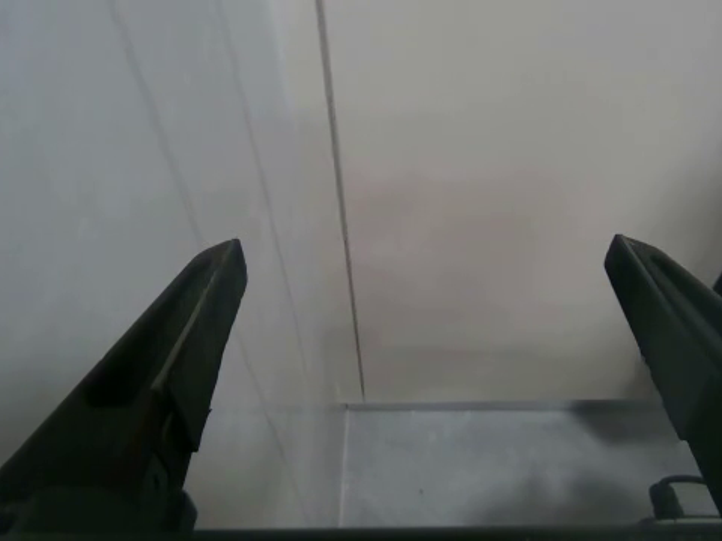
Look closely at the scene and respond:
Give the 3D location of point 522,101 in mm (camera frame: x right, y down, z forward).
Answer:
(142, -148, 422)

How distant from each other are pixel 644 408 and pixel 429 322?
1.367 ft

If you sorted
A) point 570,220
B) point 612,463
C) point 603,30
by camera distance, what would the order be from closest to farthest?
1. point 603,30
2. point 570,220
3. point 612,463

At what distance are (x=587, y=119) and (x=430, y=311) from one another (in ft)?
0.94

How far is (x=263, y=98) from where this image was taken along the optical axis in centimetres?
36.2

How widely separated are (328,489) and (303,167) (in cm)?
38.6

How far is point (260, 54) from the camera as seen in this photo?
355 millimetres

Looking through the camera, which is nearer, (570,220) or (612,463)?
(570,220)

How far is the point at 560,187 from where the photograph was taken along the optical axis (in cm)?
47.7

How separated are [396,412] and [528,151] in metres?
0.47

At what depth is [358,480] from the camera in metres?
0.69

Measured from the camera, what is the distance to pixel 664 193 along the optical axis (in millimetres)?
478

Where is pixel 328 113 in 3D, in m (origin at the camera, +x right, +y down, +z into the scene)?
(-0.029, -0.140, 0.440)

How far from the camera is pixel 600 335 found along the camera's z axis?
24.52 inches

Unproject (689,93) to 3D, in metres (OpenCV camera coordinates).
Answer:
(0.289, -0.156, 0.411)

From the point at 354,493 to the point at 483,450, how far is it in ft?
0.66

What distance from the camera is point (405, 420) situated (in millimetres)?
758

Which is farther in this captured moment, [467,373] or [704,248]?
[467,373]

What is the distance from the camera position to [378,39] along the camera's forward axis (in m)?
0.40

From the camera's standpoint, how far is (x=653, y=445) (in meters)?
0.71

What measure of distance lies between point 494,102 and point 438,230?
147 mm

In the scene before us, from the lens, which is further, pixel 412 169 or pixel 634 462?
pixel 634 462

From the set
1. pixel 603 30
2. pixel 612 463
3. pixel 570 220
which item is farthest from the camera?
pixel 612 463
